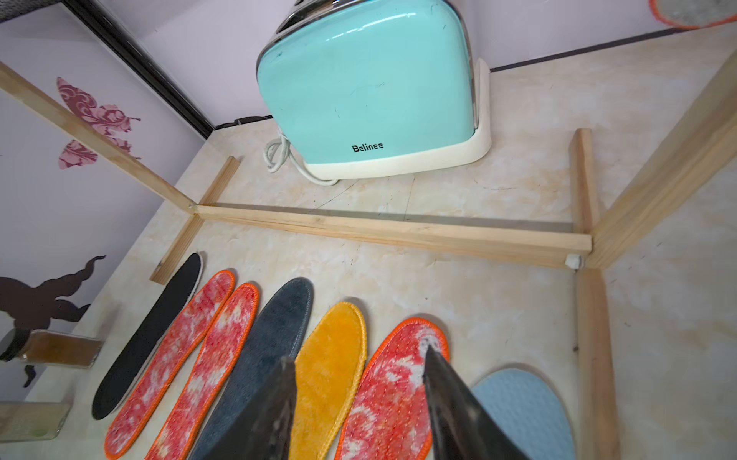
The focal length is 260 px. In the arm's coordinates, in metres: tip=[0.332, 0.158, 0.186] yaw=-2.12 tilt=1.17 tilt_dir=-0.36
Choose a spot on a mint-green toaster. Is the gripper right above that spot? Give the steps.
Mint-green toaster: pixel (374, 90)
Where the gripper would land: (440, 408)
Gap right in the image ≈ 0.001 m
Gap up in the image ≈ 0.249 m
Image right, in the arm's axes = (cos(yaw), sin(yaw)) = (cos(-2.12), sin(-2.12)) = (-0.522, -0.853)
Image up, in the arm's axes = (-sin(yaw), cos(yaw)) = (0.853, -0.522)
Move = gap right * image right + gap up * image up = 0.001 * (-0.522, -0.853) + 0.249 * (0.853, -0.522) = (0.212, -0.131) m
New position = tip + move = (0.332, 0.158) + (0.212, -0.131) = (0.544, 0.027) m
Distance to move = sqrt(0.212^2 + (-0.131)^2) = 0.249 m
Lined up (within 0.02 m)? 0.249 >= 0.02, so no
